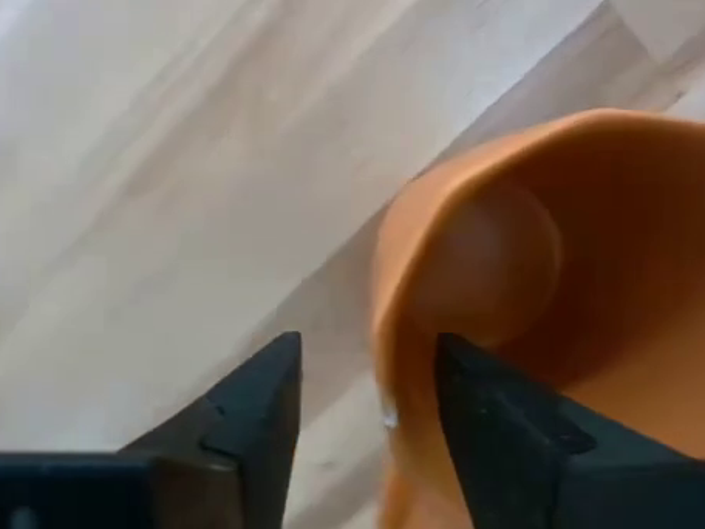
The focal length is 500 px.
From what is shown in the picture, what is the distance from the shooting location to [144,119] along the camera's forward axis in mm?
172

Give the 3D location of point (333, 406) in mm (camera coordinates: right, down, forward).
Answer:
(-8, 56, 197)

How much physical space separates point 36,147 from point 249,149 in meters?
0.076

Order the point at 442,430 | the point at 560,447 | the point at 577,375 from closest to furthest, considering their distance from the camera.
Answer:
the point at 560,447, the point at 442,430, the point at 577,375

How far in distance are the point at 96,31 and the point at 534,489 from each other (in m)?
0.185

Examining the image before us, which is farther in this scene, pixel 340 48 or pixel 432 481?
pixel 340 48

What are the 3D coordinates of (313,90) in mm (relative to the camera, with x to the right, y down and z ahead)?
(-14, -60, 173)

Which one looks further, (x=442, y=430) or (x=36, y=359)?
(x=36, y=359)

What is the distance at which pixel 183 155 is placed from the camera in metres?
0.175

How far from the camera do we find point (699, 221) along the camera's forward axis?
122 millimetres

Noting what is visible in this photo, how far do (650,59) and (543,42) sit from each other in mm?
38

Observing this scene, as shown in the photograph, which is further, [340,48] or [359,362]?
[359,362]

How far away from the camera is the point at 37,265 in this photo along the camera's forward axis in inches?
7.11

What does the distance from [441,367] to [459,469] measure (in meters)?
0.019

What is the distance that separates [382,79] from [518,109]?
0.160ft

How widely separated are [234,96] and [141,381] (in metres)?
0.114

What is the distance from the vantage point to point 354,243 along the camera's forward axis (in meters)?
0.185

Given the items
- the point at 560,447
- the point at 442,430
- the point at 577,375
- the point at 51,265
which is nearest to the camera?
the point at 560,447

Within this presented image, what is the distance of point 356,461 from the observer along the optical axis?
0.664 ft

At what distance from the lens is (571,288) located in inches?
6.92

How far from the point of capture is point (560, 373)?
0.163 meters

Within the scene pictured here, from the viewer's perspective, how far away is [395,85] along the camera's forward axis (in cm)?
17.4

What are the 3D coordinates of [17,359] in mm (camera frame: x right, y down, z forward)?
(-130, 37, 187)
